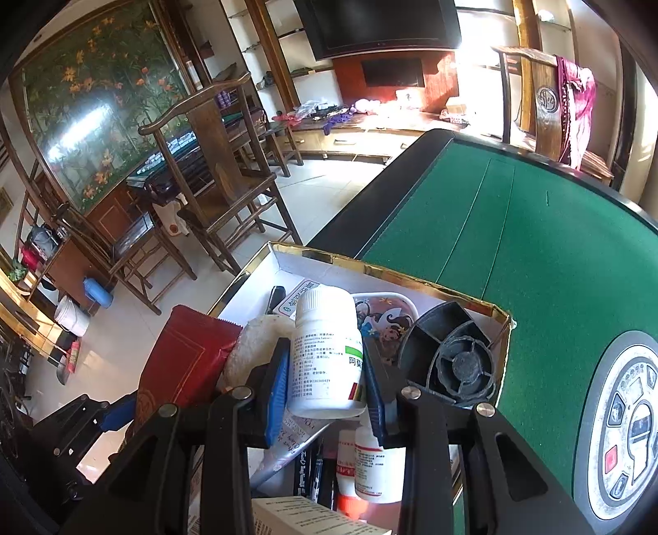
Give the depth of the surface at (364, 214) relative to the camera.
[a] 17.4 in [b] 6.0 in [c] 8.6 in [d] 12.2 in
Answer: d
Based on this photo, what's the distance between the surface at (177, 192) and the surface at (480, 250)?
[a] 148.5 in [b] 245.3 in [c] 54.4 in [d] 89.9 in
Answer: c
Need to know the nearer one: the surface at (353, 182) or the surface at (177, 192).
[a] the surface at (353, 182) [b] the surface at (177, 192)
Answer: b
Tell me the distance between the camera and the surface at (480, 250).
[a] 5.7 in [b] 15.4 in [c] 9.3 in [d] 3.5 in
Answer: c
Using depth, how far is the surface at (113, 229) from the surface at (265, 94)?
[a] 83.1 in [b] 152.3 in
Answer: a
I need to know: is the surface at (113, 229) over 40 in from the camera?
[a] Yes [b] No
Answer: a
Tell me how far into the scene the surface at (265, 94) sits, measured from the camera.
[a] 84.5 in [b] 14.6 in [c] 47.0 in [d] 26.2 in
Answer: a
